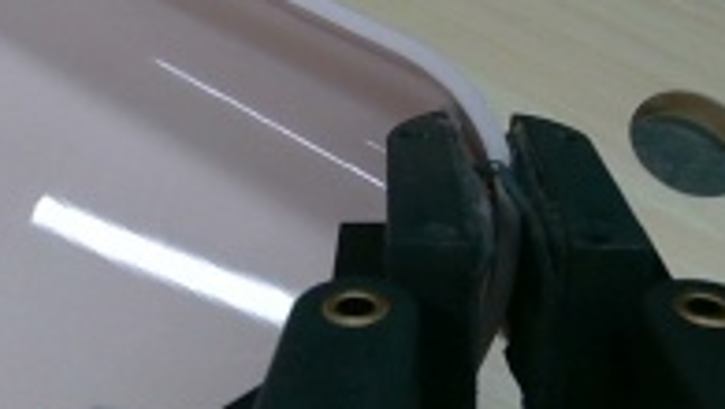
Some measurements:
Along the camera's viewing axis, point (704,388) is 6.2 cm out.
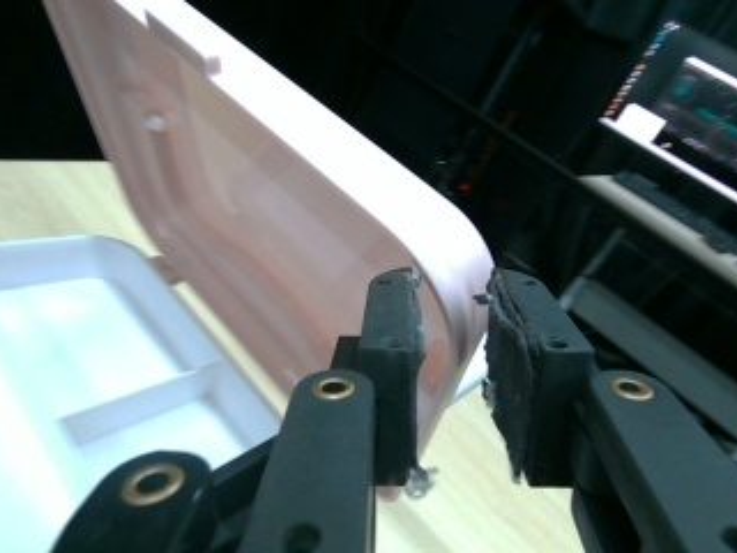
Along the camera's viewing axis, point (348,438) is 6.1 cm out.
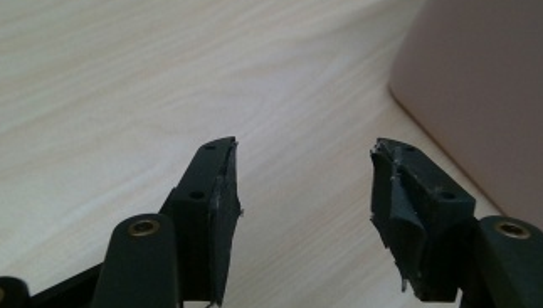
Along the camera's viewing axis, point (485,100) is 15.7 cm out.
